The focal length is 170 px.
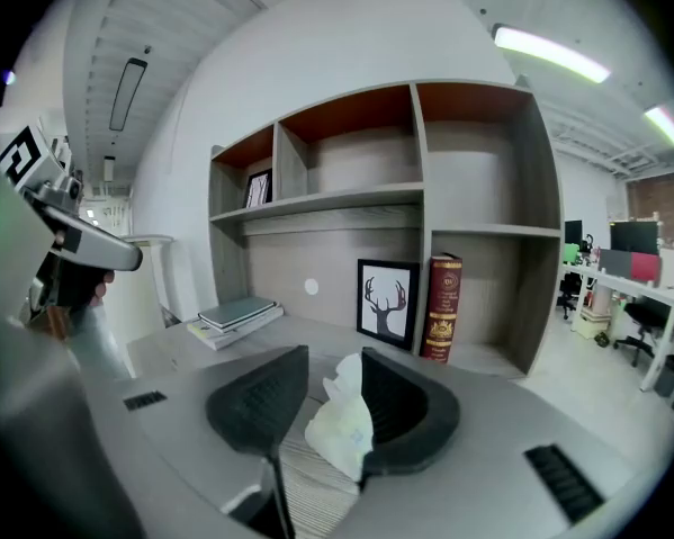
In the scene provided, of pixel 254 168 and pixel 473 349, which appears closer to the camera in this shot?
pixel 473 349

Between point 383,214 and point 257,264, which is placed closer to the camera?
point 383,214

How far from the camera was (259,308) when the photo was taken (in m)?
0.517

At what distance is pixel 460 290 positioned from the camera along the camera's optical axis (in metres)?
0.349

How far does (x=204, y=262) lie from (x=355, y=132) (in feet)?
2.996

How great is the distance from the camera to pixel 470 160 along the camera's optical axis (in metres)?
0.285

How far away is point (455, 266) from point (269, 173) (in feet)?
1.871

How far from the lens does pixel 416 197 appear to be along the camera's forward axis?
292mm

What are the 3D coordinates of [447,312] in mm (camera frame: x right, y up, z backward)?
(168, -66, -228)

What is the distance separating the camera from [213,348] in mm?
347

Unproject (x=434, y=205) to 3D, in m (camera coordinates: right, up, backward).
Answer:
(0.222, 0.146, -0.340)

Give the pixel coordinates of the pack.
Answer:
(339,427)

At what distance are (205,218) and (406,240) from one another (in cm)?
91.1

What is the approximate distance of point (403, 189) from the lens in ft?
0.822

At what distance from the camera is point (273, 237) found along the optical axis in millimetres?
536

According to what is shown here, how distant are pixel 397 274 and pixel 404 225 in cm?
11.5

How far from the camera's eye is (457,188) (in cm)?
31.3
